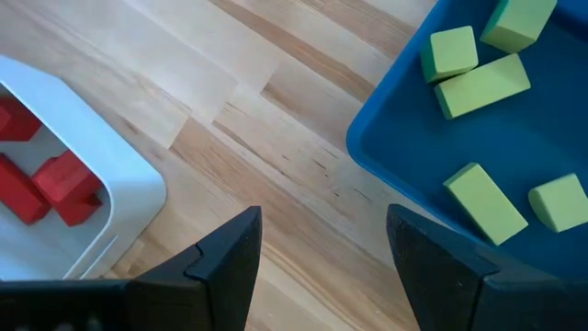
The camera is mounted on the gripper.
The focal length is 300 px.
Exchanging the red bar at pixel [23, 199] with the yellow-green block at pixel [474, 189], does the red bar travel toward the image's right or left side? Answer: right
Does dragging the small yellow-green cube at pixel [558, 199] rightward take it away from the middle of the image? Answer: yes
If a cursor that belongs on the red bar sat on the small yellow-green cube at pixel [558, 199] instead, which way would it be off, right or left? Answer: right
